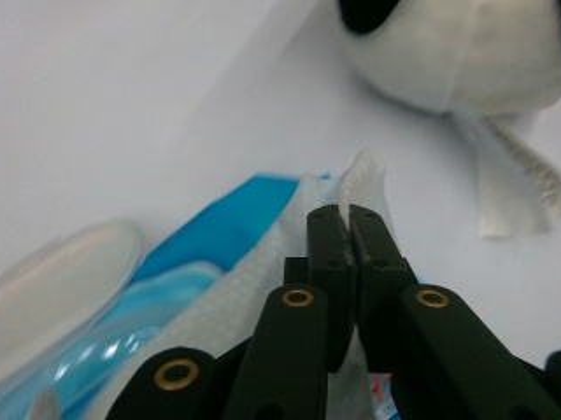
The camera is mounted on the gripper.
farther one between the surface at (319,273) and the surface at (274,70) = surface at (274,70)
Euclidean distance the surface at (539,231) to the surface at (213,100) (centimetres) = 19.8
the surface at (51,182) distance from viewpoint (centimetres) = 22.4
